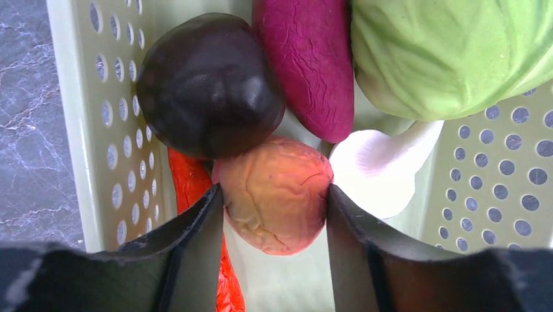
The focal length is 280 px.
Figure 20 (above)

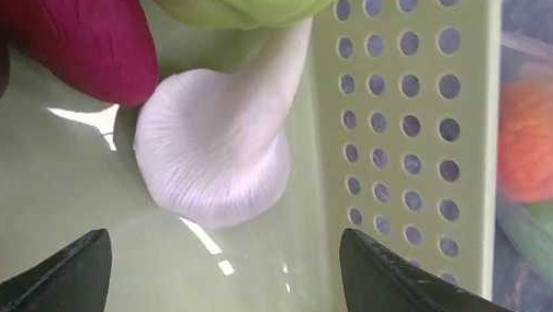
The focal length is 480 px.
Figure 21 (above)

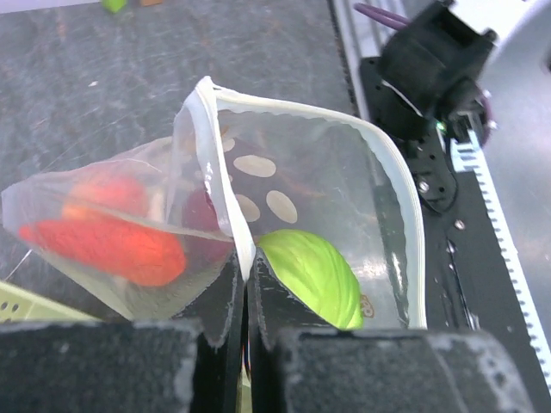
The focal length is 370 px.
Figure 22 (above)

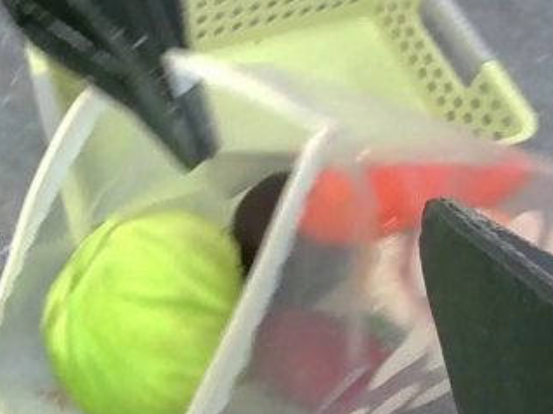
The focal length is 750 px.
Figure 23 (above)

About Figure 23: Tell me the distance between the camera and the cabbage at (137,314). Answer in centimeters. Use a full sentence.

The camera's distance to the cabbage at (137,314) comes out to 30.0 centimetres.

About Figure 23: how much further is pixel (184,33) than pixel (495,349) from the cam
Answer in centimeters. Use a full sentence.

The depth of pixel (184,33) exceeds that of pixel (495,349) by 10.4 centimetres.

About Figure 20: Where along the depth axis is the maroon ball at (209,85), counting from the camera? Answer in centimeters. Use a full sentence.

In camera coordinates, the maroon ball at (209,85) has a depth of 10.9 centimetres.

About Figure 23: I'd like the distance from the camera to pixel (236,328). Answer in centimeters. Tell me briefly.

Pixel (236,328) is at a depth of 20.8 centimetres.

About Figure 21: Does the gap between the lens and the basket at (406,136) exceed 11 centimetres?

Yes.

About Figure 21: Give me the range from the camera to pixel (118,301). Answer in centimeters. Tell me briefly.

Looking through the camera, pixel (118,301) is about 17.9 centimetres away.

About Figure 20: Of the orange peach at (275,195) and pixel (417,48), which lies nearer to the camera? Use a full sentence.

Looking at the orange peach at (275,195) and pixel (417,48), what sits nearer the lens is pixel (417,48).

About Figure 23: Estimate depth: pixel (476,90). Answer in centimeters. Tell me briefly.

Pixel (476,90) appears at a camera distance of 51.8 centimetres.

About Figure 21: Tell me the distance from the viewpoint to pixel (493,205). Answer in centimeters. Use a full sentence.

Seen from the camera, pixel (493,205) lies at a depth of 16.6 centimetres.

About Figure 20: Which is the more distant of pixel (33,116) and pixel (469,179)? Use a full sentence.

When pixel (33,116) and pixel (469,179) are compared by camera distance, the farther is pixel (469,179).

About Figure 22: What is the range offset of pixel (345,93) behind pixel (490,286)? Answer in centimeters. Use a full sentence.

The depth of pixel (345,93) exceeds that of pixel (490,286) by 8.5 centimetres.

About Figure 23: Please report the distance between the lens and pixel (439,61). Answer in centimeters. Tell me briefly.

Looking through the camera, pixel (439,61) is about 55.1 centimetres away.

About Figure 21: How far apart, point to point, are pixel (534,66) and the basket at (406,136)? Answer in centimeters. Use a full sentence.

Going straight from pixel (534,66) to the basket at (406,136) covers 11.1 centimetres.

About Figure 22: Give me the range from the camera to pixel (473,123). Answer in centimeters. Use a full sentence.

Relative to the camera, pixel (473,123) sits at a depth of 45.3 centimetres.

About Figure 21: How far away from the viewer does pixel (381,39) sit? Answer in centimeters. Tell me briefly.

The camera is separated from pixel (381,39) by 18.2 centimetres.

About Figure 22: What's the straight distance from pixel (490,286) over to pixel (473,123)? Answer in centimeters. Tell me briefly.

Going straight from pixel (490,286) to pixel (473,123) covers 19.2 centimetres.

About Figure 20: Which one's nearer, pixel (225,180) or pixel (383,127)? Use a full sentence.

Of pixel (383,127) and pixel (225,180), the one nearer the lens is pixel (225,180).

